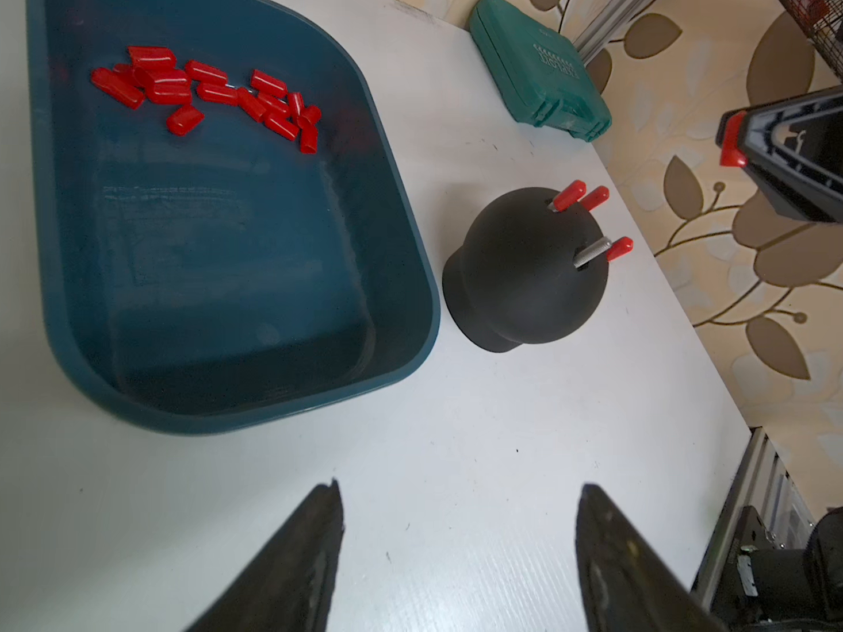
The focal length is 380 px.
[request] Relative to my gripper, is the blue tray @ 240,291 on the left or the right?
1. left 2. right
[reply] 1.
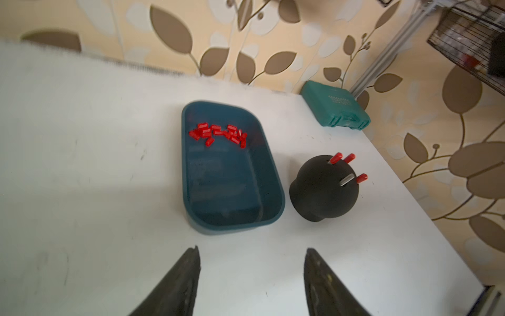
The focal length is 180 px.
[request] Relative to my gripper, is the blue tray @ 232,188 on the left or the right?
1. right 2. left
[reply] 2.
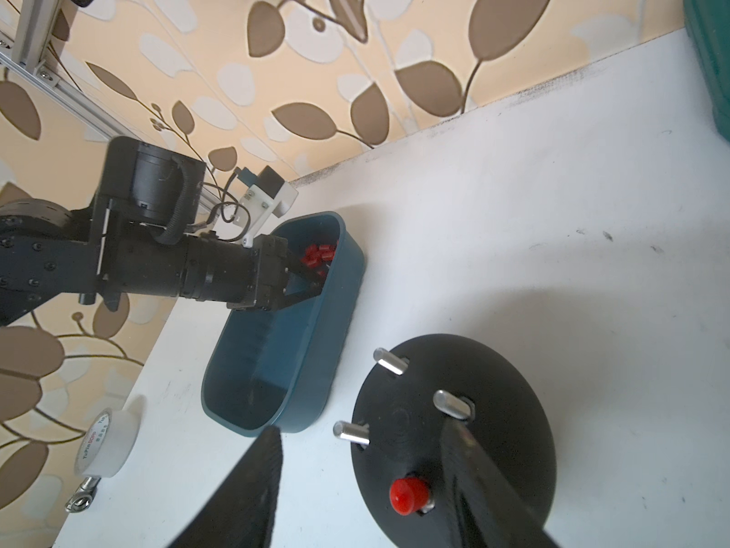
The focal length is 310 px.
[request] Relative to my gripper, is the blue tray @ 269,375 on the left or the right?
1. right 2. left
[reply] 2.
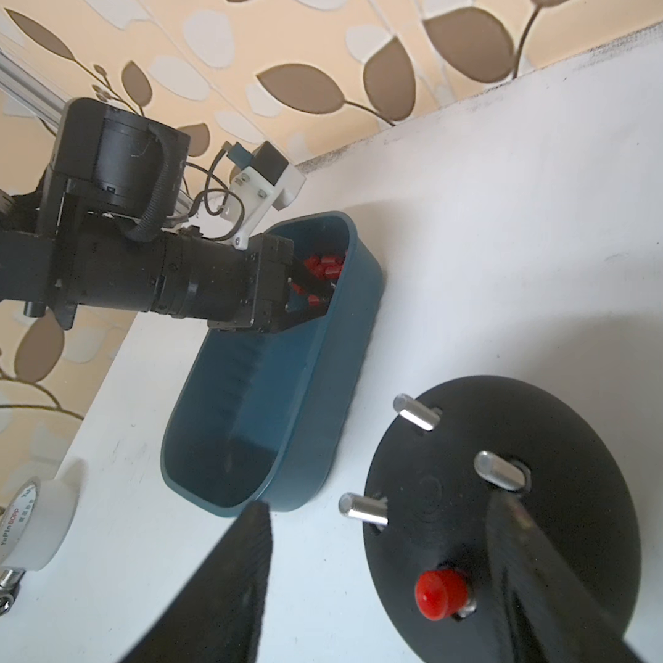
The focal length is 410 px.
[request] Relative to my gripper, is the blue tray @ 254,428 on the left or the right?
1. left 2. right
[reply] 1.
